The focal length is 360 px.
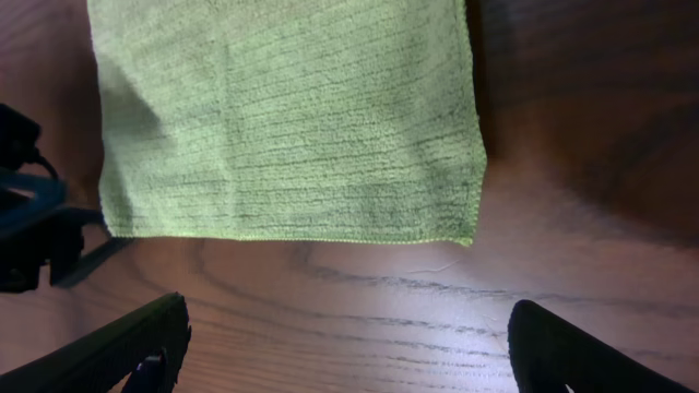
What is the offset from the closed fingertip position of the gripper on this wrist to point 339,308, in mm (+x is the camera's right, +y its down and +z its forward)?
(-4, 27, 98)

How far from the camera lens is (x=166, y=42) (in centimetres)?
24.2

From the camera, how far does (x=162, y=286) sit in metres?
0.28

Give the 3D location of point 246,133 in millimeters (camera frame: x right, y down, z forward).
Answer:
(-60, -37, 213)

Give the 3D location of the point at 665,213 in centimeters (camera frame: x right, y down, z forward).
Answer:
(10.7, 0.6, 11.8)

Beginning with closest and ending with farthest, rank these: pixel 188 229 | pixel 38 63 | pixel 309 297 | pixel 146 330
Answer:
pixel 146 330
pixel 309 297
pixel 188 229
pixel 38 63

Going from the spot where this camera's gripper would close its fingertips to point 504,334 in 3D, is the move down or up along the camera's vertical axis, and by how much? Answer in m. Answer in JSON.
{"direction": "down", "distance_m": 0.024}

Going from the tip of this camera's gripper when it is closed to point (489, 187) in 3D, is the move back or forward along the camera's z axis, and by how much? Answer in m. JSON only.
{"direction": "forward", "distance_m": 0.051}

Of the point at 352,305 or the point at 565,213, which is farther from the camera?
the point at 352,305

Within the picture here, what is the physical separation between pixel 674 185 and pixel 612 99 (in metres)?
0.03

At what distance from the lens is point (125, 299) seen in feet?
1.03

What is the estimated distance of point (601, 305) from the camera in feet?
0.43

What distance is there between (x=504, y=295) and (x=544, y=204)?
1.63 inches

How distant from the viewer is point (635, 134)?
0.12 meters

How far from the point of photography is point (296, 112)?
19.3 centimetres

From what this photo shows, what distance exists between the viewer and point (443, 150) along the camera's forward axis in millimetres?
154

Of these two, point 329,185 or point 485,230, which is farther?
point 329,185

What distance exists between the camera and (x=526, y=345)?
8.6 centimetres

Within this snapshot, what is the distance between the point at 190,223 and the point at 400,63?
0.18 m

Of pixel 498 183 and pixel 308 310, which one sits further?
pixel 308 310

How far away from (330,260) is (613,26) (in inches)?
6.07

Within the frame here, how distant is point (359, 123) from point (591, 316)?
0.12 metres

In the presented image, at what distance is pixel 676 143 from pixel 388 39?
4.48 inches

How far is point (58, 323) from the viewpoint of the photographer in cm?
39.9

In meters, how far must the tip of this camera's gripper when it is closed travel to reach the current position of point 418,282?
0.08

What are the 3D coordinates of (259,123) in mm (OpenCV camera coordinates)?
(-51, -42, 207)

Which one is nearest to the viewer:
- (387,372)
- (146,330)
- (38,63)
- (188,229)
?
(146,330)
